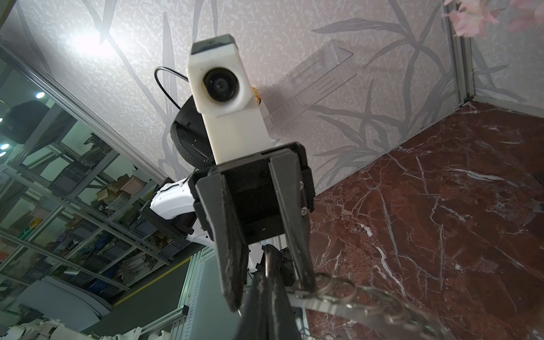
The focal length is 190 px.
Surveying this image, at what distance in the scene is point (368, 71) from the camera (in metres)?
0.601

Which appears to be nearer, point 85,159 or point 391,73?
point 391,73

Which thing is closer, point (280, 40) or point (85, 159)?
point (280, 40)

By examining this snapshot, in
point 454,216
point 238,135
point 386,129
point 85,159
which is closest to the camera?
point 238,135

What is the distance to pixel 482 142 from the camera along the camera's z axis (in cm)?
50.3

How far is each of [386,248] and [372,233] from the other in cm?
5.1

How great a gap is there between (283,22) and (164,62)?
0.354m

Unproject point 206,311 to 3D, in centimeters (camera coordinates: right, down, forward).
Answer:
(-22.4, 49.3, 71.9)

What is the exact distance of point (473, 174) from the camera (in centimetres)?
46.9

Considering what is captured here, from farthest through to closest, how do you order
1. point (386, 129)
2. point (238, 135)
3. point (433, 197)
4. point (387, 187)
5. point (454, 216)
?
point (386, 129) → point (387, 187) → point (433, 197) → point (454, 216) → point (238, 135)

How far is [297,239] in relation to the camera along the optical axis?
0.095 metres

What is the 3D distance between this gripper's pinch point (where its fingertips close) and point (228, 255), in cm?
2.2

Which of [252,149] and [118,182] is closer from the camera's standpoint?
[252,149]

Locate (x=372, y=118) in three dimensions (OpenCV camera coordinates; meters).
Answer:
(0.378, -0.176, 0.677)

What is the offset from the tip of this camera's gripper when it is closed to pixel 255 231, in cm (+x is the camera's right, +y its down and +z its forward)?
(-0.9, -0.3, 6.5)

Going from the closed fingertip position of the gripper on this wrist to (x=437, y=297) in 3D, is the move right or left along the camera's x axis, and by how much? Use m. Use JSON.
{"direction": "right", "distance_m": 0.337}

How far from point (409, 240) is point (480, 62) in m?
0.534

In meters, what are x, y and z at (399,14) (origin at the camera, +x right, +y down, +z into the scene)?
(0.371, -0.405, 0.530)

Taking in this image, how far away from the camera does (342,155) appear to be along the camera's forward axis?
0.748 m

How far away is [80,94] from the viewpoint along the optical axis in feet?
1.907

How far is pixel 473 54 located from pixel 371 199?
0.487 metres

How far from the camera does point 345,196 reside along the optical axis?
2.176ft

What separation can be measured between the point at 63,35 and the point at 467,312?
107.6cm

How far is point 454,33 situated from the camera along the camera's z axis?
1.791ft

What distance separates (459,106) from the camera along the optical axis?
0.629 meters

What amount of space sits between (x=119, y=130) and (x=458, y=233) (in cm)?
97.4

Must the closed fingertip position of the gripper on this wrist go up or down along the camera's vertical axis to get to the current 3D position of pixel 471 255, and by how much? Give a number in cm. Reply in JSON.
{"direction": "down", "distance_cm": 10.6}
